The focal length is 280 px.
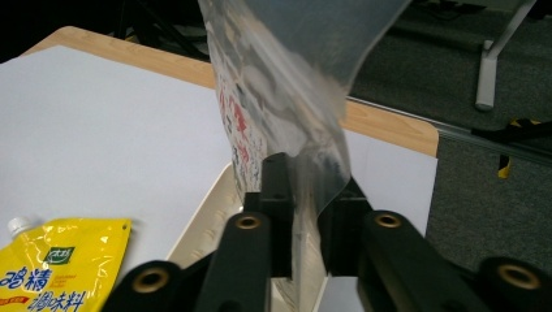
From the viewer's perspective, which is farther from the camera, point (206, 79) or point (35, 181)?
point (206, 79)

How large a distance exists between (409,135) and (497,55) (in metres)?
1.53

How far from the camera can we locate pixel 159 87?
477 mm

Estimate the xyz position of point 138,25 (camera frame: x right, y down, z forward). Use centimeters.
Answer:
(-71.6, -68.5, 147.0)

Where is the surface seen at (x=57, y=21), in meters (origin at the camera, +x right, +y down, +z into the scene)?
(-0.847, -0.525, 1.093)

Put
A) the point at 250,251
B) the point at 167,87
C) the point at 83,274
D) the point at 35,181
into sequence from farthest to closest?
1. the point at 167,87
2. the point at 35,181
3. the point at 83,274
4. the point at 250,251

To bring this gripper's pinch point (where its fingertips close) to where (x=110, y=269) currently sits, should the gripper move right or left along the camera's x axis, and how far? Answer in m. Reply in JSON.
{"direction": "left", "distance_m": 0.187}

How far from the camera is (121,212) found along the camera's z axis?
35.3 cm

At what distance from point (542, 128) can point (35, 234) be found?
1.46 m

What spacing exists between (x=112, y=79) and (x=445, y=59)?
5.225 ft

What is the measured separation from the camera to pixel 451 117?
1266mm

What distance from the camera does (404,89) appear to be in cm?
137.4

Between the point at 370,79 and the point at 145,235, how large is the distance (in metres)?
1.34

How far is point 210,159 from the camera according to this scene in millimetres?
392

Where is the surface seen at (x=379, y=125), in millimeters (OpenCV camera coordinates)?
(159, -47, 433)

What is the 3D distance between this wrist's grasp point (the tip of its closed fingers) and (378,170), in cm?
28.7

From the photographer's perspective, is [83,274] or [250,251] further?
[83,274]

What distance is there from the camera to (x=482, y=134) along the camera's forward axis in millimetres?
1187

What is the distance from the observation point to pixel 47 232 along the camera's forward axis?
1.083 ft

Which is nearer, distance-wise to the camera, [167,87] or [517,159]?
[167,87]

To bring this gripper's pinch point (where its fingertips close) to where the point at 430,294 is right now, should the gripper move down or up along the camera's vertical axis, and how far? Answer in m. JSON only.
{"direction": "down", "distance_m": 0.017}

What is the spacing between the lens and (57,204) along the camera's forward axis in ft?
1.19

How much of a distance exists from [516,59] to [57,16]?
213.5 cm

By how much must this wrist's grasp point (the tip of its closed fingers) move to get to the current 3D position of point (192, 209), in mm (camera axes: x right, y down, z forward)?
(-113, 61, 239)

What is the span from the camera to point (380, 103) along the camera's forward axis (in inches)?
52.21

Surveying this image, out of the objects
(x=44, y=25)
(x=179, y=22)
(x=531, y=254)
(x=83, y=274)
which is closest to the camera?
(x=83, y=274)

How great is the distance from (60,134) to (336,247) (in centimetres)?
49.4
